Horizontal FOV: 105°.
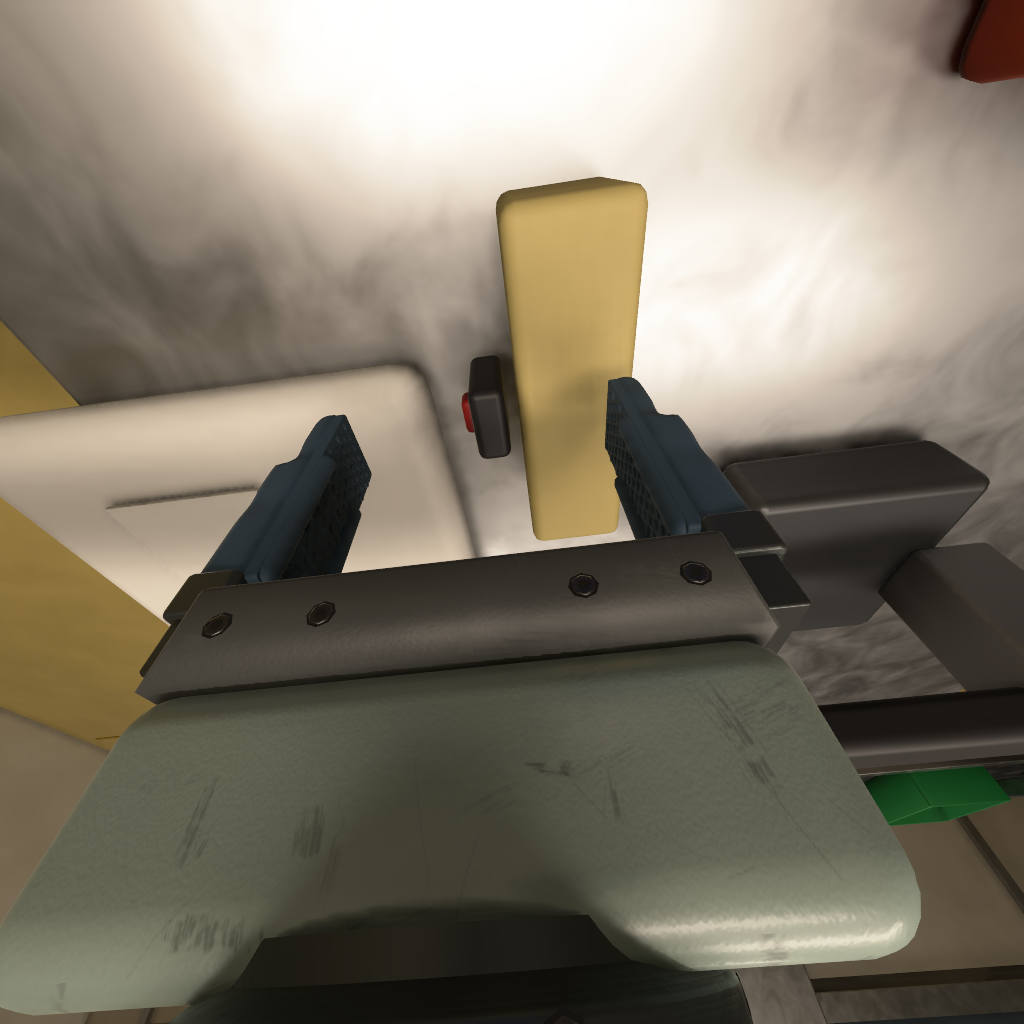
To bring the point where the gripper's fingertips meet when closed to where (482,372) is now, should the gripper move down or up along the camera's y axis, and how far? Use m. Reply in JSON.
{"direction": "up", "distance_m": 0.034}

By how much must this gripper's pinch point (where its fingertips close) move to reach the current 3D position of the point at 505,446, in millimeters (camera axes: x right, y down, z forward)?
(9, 0, 36)

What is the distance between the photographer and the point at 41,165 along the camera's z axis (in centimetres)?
15.5

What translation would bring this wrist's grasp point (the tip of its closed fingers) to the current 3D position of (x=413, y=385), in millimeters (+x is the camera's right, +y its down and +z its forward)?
(-38, -32, 46)

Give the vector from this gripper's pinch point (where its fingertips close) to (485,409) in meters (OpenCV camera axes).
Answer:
(0.000, -0.014, 0.023)

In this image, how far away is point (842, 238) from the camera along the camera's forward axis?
0.609 ft

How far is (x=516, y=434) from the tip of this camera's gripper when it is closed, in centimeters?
10.1

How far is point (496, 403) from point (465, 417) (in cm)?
2.4

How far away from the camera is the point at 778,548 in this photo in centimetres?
7.5

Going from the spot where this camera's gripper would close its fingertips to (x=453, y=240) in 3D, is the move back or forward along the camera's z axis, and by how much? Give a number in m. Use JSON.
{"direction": "forward", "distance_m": 0.029}

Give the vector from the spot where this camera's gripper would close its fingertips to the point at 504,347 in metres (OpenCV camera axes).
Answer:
(0.008, -0.058, 0.062)

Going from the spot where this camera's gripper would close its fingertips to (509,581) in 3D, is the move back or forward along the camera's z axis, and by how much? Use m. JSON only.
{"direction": "back", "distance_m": 0.085}

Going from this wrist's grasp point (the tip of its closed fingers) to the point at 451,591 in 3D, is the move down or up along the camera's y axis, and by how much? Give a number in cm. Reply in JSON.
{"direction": "down", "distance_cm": 4.4}

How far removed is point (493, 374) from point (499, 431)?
0.03 meters

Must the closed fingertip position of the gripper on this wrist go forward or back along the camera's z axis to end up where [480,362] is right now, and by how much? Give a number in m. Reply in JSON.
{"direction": "forward", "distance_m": 0.042}

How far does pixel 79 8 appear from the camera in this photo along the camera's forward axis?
0.13 metres

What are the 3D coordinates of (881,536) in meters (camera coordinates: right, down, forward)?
(0.241, 0.016, 0.255)

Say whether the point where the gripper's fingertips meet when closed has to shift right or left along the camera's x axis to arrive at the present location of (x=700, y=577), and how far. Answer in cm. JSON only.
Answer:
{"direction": "right", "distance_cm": 4.1}

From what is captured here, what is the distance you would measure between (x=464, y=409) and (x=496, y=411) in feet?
0.07

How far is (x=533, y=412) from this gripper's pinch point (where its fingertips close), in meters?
0.03
